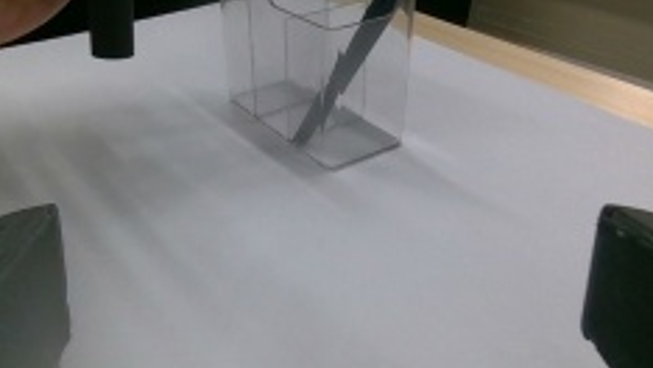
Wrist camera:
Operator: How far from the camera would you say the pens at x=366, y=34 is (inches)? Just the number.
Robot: 12.7
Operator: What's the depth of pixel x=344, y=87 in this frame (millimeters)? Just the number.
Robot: 333
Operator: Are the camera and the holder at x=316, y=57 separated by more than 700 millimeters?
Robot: no
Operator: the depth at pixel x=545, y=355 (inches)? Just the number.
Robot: 9.4
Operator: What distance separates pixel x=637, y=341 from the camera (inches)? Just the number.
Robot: 3.4
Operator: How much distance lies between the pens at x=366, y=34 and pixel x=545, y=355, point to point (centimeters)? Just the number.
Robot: 17.8
